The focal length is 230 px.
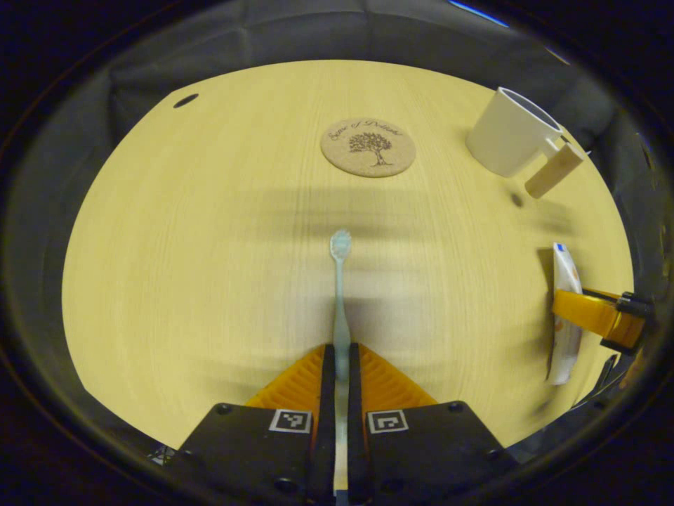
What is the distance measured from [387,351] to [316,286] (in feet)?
0.259

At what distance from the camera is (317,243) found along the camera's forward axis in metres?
0.180

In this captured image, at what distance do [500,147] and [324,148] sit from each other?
194 millimetres

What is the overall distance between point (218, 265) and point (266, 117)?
22.2cm

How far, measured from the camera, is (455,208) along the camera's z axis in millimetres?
190

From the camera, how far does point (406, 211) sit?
0.617 feet

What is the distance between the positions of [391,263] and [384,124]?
19.0cm

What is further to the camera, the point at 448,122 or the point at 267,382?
the point at 448,122

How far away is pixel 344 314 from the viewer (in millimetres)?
160

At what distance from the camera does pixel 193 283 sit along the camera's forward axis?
0.169 meters

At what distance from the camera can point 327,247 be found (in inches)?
7.03

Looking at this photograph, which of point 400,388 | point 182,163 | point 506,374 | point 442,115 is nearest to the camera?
point 400,388

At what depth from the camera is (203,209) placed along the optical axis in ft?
0.629

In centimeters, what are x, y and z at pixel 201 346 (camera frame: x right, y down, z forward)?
(-11.8, 9.1, 15.2)

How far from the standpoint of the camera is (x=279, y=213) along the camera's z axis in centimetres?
18.8

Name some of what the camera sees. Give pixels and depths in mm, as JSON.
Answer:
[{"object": "cork coaster", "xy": [368, 146], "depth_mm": 209}, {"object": "wooden desktop", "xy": [187, 267], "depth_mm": 174}, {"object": "toothbrush", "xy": [341, 294], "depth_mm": 165}]

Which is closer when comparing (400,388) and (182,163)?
(400,388)

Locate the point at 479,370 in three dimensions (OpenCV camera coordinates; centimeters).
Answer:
(12.5, 11.7, 14.2)
